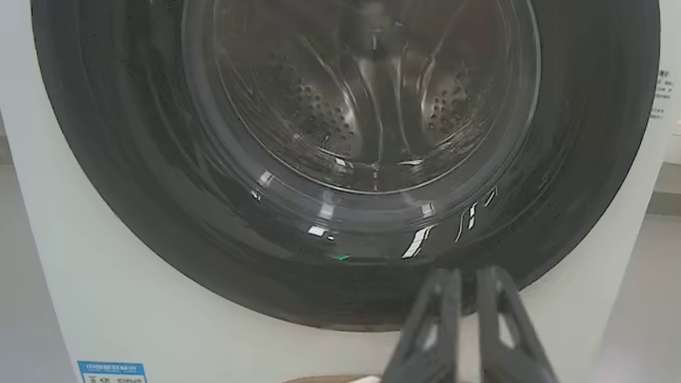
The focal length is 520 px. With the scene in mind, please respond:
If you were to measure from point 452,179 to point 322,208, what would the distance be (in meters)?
0.137

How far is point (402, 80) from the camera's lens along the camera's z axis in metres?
0.505

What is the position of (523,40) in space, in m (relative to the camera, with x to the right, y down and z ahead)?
(0.165, -0.139, 0.454)

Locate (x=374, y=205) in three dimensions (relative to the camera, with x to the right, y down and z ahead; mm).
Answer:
(36, 15, 542)

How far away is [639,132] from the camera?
0.410 meters

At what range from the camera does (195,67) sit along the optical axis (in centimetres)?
48.6

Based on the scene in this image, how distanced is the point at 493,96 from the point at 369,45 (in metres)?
0.125

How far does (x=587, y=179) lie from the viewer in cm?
45.0

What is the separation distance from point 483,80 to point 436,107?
0.054 meters

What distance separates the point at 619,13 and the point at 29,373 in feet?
2.599

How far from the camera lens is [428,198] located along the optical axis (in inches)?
20.99

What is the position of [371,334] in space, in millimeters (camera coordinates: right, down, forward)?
(34, 161, 578)

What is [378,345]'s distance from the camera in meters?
0.584

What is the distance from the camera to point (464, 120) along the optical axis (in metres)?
0.506

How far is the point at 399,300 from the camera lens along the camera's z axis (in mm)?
524

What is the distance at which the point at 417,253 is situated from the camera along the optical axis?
1.733ft

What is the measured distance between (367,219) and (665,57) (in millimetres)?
325

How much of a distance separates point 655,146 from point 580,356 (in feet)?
0.865
